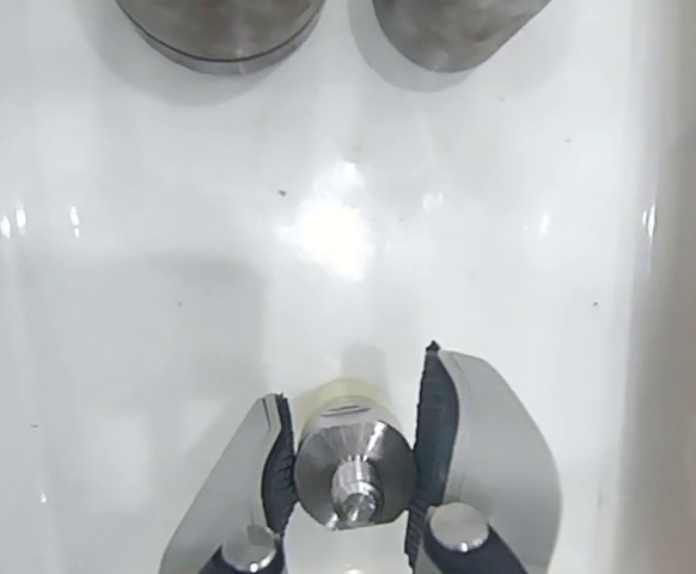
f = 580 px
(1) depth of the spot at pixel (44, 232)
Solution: 0.147 m
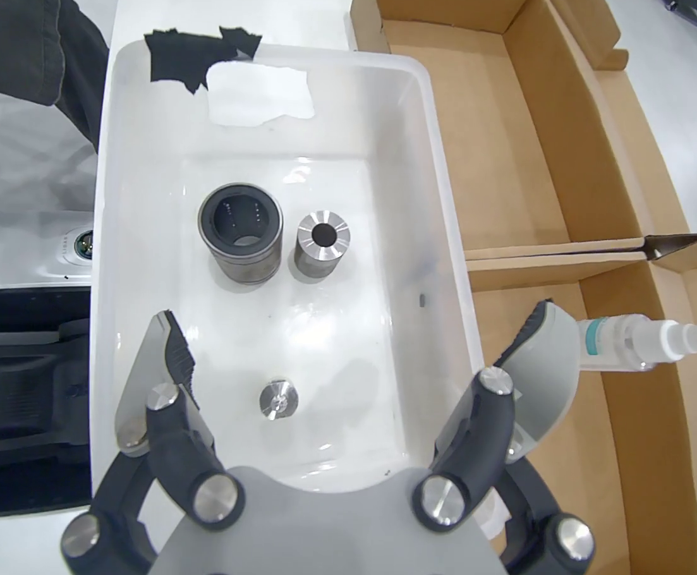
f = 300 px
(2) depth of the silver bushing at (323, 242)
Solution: 0.230 m
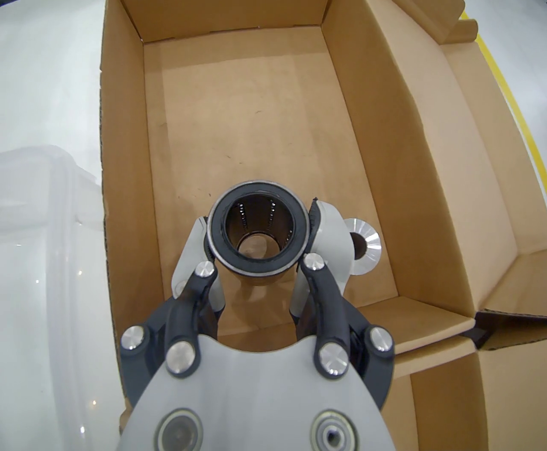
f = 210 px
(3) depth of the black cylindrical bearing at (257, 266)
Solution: 0.099 m
